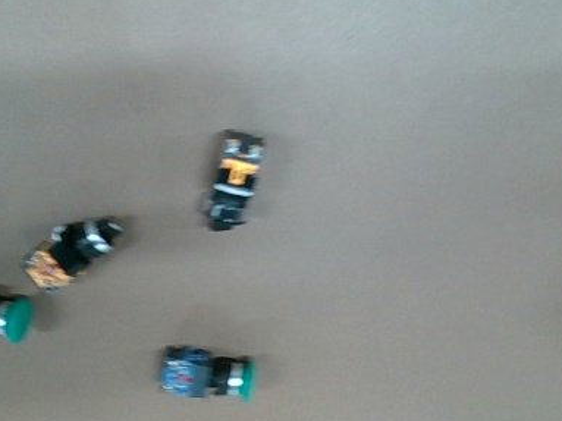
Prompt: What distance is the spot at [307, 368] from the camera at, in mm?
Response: Somewhere near 510 mm.

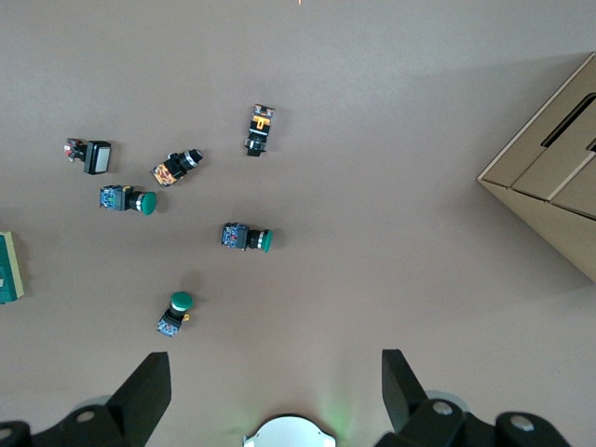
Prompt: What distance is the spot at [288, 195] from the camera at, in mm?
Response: Somewhere near 592 mm.

